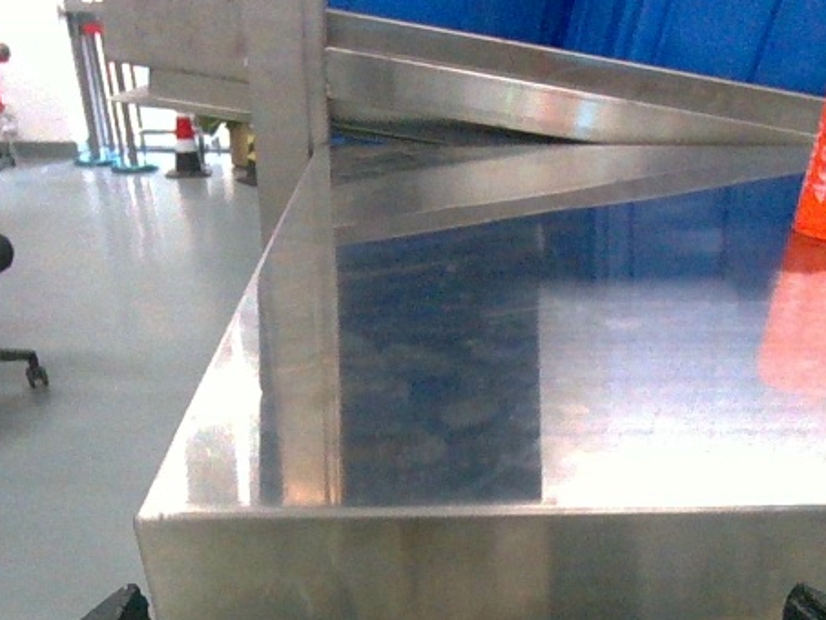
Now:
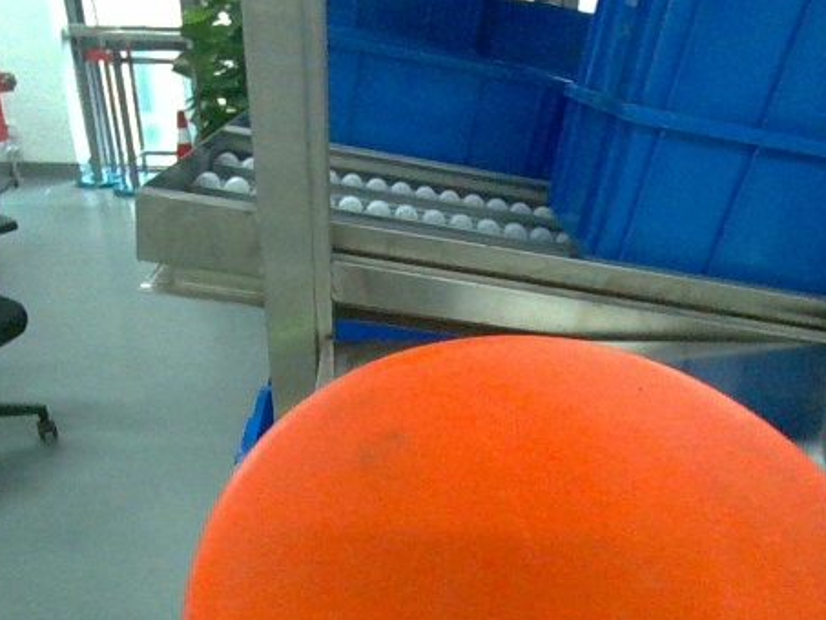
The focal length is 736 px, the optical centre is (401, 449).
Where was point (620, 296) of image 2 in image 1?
[653, 103]
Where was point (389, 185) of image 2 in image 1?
hidden
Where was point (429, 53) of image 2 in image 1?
out of view
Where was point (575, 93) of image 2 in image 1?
out of view
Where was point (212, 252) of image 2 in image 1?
[191, 46]
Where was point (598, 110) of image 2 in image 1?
out of view
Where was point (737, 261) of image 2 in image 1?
[783, 72]
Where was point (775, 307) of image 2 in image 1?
out of view
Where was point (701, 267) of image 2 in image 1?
[741, 80]
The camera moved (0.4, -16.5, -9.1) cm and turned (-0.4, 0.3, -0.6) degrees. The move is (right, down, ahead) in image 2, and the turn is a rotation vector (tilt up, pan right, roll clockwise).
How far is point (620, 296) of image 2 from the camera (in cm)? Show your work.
Match in image 1: (653, 103)
Lens distortion: small
With the camera's turn undone = (653, 103) rotated by (0.4, -0.3, 0.6) degrees = (653, 100)
Parallax in y = 100 - 296 = -196 px
Pixels from centre = 100 - 449 = -349 px
Depth = (focal length * move down - pixels from centre * move ahead) / parallax = (736 * (-16.5) - (-349) * (-9.1)) / (-196) = (-12144 - 3175.9) / (-196) = -15319.9 / (-196) = 78.2 cm
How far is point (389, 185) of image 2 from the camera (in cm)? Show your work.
Match in image 1: hidden, so can't triangulate
Depth by eye ≈ 110.8 cm
